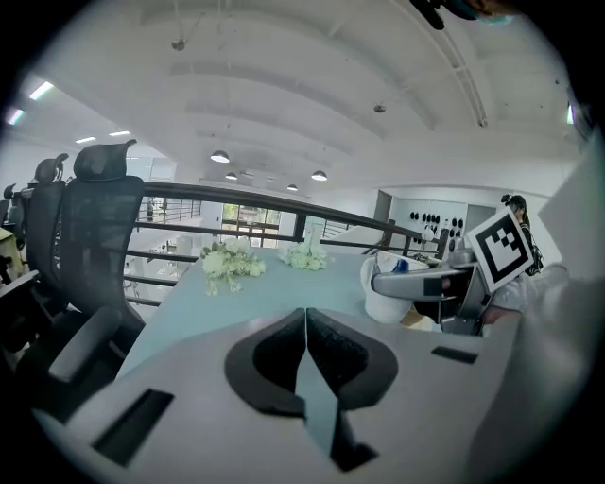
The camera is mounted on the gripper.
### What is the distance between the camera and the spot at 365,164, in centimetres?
401.7

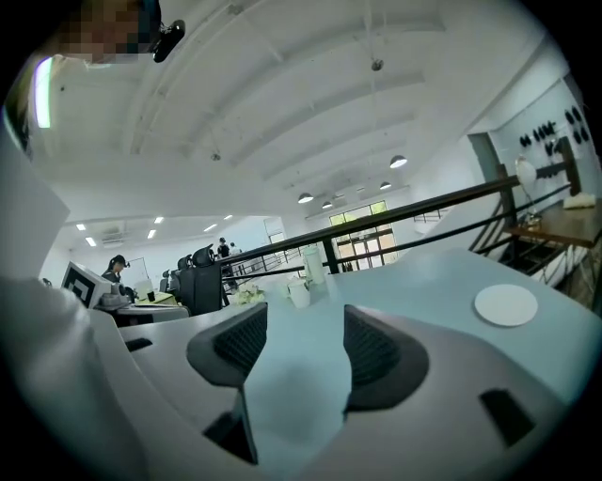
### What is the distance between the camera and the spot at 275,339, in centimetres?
34.1

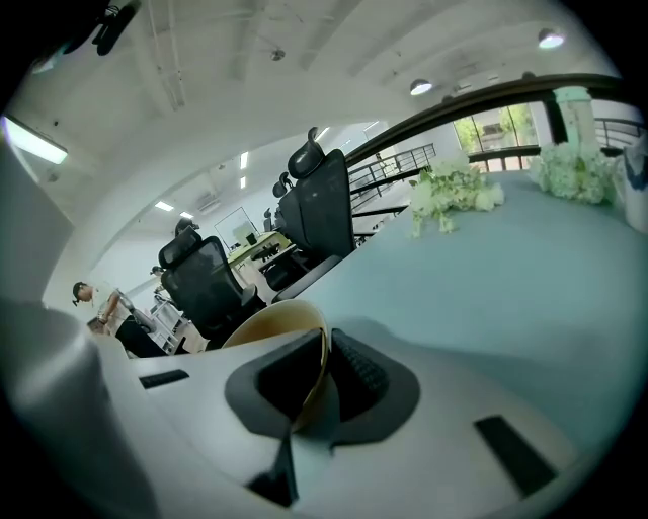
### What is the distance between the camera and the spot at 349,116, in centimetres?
306.2

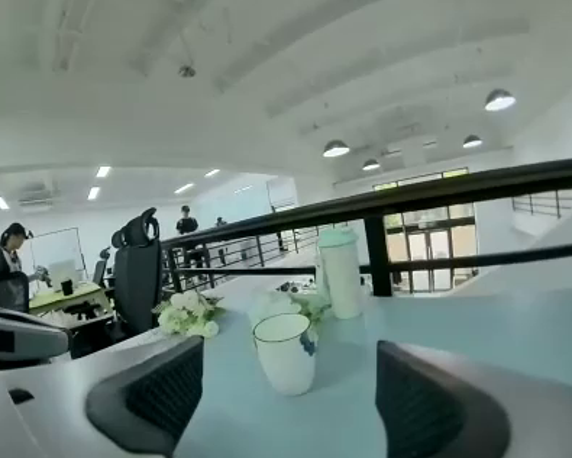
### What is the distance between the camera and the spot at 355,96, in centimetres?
412.7

